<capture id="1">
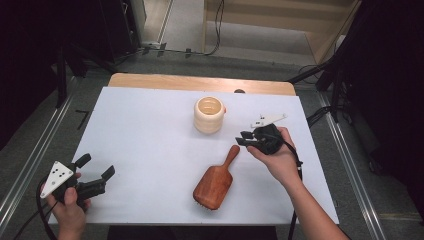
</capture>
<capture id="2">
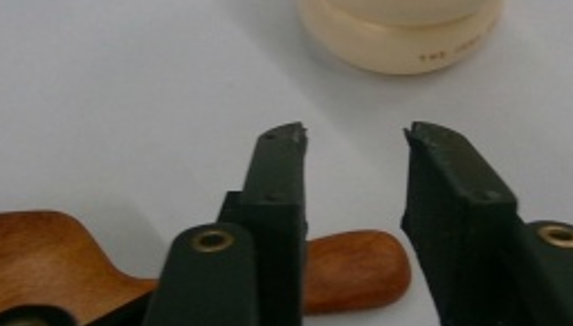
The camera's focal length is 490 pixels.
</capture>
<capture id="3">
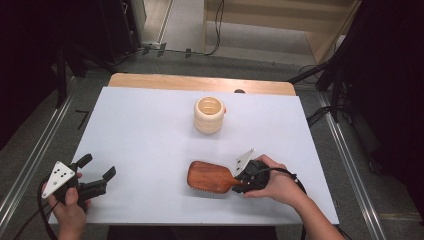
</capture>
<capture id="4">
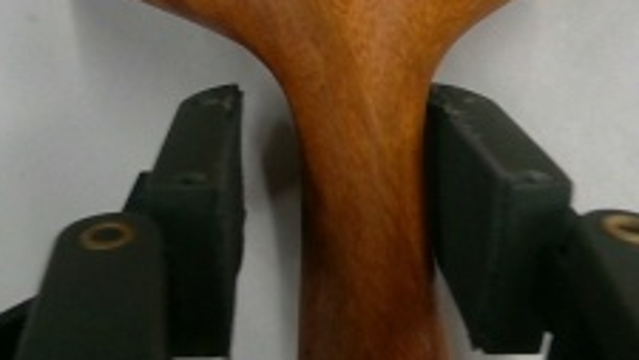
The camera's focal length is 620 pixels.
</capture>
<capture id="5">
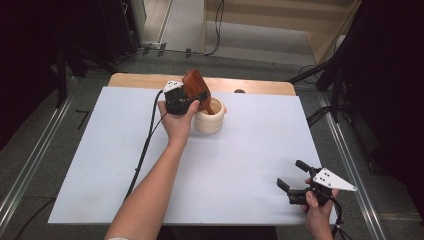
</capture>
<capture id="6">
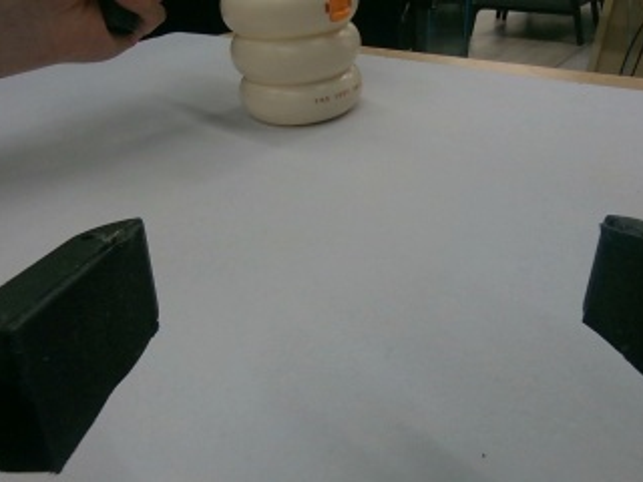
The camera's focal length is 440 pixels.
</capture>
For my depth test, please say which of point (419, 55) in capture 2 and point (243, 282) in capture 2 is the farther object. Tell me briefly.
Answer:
Point (419, 55) in capture 2 is deeper.
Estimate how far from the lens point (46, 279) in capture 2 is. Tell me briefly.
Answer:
Roughly 0.162 m.
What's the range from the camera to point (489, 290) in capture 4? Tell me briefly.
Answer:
Close to 0.080 m.
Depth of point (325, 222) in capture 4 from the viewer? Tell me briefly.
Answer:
That's 0.093 m.
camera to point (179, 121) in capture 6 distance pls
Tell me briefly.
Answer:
I'd say 0.385 m.
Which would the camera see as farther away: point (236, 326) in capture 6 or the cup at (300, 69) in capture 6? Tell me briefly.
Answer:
The cup at (300, 69) in capture 6 is farther.
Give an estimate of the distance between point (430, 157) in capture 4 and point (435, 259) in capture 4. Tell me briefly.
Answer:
I get 0.016 m.
